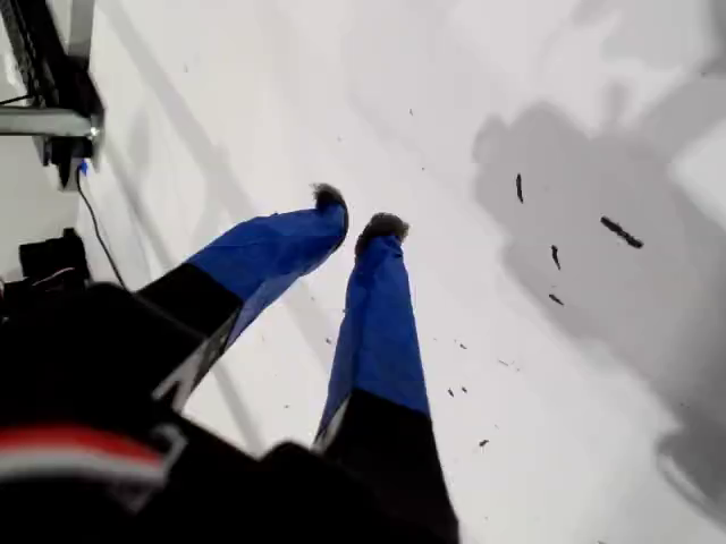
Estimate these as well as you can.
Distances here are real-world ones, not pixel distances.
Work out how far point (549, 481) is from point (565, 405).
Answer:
0.035 m
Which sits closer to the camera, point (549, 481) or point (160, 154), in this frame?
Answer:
point (549, 481)
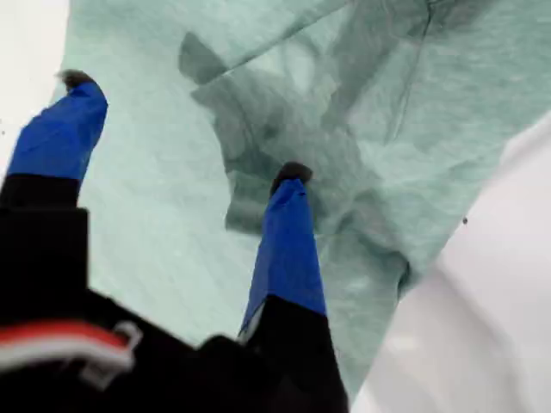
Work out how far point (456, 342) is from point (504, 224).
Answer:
0.060 m
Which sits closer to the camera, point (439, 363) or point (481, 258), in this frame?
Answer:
point (481, 258)
